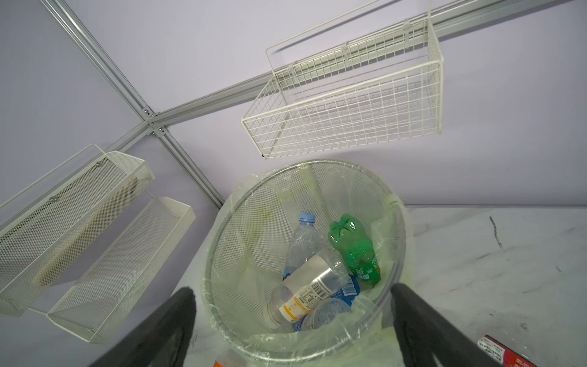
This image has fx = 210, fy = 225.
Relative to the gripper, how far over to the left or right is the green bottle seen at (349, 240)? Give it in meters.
right by 0.101 m

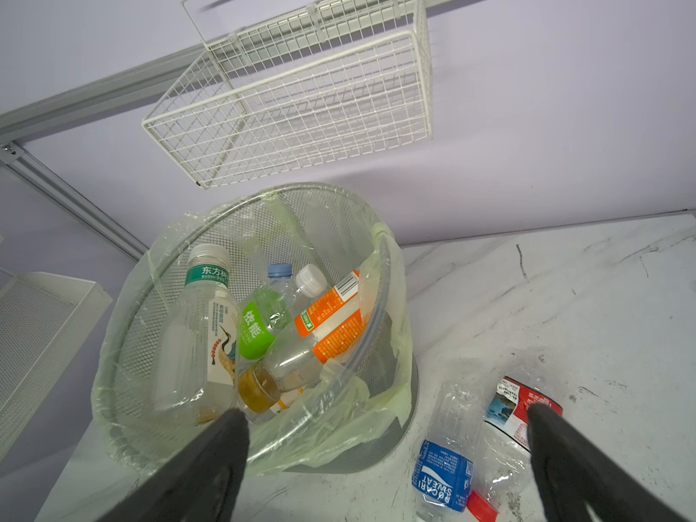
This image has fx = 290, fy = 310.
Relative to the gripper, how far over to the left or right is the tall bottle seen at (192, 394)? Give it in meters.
left by 0.153 m

